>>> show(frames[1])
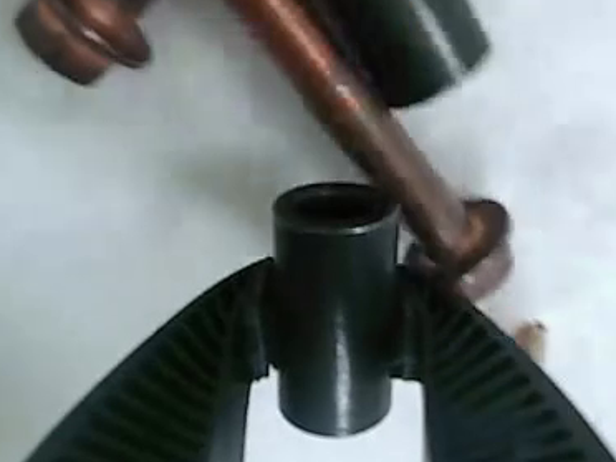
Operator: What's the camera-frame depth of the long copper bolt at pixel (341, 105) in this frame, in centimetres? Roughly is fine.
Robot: 11
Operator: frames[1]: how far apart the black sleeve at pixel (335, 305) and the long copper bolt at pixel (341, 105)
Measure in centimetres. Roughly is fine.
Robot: 3
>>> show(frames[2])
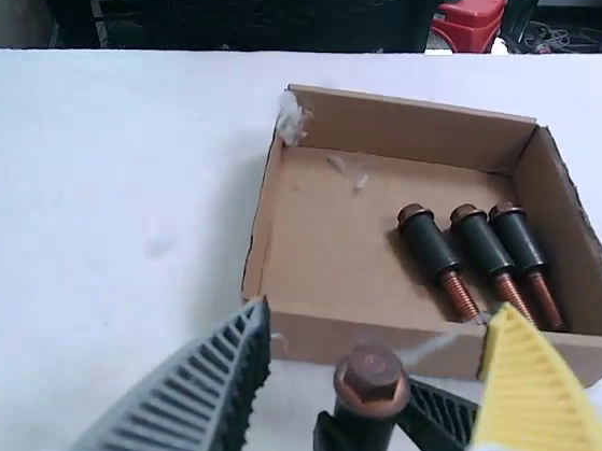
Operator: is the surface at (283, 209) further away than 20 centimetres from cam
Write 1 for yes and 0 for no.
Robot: 1
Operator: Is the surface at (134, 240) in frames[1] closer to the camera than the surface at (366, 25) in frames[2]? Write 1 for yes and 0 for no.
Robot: 1
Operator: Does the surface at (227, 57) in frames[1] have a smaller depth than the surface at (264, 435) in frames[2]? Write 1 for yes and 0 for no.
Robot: 1
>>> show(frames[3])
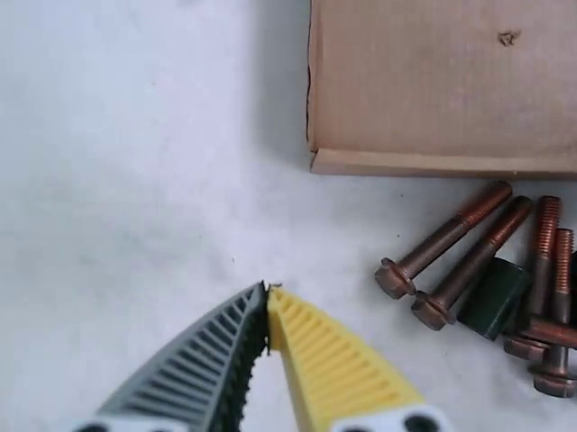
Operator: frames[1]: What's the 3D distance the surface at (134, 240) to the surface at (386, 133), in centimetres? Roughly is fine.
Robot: 5
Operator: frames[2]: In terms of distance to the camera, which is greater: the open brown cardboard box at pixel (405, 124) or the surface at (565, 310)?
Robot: open brown cardboard box at pixel (405, 124)
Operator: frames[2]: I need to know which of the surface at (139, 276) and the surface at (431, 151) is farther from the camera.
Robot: surface at (431, 151)
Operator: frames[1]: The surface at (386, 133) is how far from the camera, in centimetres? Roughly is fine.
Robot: 12
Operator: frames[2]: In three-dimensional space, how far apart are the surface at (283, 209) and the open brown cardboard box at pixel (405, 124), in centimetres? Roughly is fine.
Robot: 9
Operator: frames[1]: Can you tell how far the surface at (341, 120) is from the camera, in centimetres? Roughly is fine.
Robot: 11
